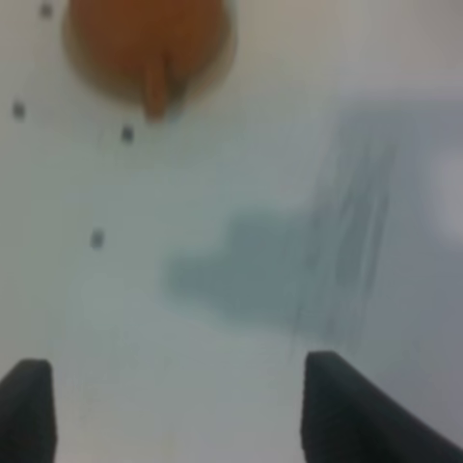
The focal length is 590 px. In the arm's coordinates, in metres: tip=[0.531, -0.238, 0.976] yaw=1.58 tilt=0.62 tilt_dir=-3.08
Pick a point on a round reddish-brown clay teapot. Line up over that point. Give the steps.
Round reddish-brown clay teapot: pixel (155, 42)
Spot straight below the gripper: (162, 371)
Error right in the image ≈ -0.003 m
Error up in the image ≈ 0.177 m
Image right, in the arm's axes = (cos(yaw), sin(yaw)) = (cos(1.58), sin(1.58)) = (-0.009, 1.000)
Image up, in the arm's axes = (-sin(yaw), cos(yaw)) = (-1.000, -0.009)
Move = error right × image right + error up × image up = -0.003 × (-0.009, 1.000) + 0.177 × (-1.000, -0.009) = (-0.177, -0.005) m
Goal = tip + move = (0.531, -0.238) + (-0.177, -0.005) = (0.354, -0.243) m
Length of the move = √((-0.177)² + (-0.005)²) = 0.177 m
Lined up already (within 0.02 m)? 0.177 ≥ 0.02, so no
